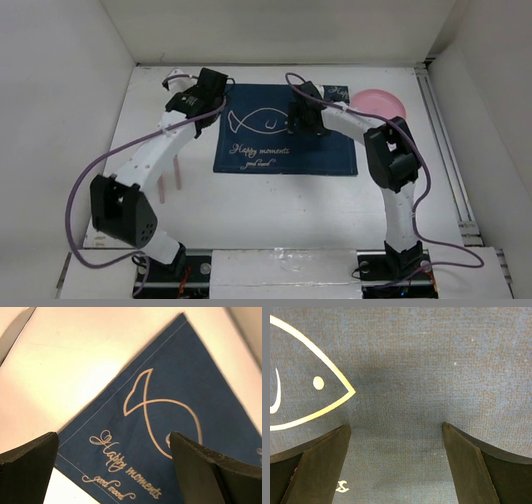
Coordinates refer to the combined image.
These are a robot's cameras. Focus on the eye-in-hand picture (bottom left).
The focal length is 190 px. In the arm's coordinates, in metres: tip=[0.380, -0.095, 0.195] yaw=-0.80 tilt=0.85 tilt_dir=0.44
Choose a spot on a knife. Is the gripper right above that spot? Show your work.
Knife: pixel (0, 356)
Going straight down, the gripper lands at: (80, 415)
Error right in the picture ≈ -0.112 m
Error up in the picture ≈ 0.091 m
Picture right, in the arm's axes = (cos(yaw), sin(yaw)) = (cos(-0.80), sin(-0.80)) = (0.697, -0.717)
Picture up, in the arm's axes = (-sin(yaw), cos(yaw)) = (0.717, 0.697)
Move = error right × picture right + error up × picture up = -0.112 × (0.697, -0.717) + 0.091 × (0.717, 0.697) = (-0.013, 0.144) m
Goal = tip + move = (0.380, -0.095) + (-0.013, 0.144) = (0.367, 0.049) m
Distance to move = √((-0.013)² + 0.144²) = 0.145 m
Lined up (within 0.02 m)? 0.145 ≥ 0.02, so no
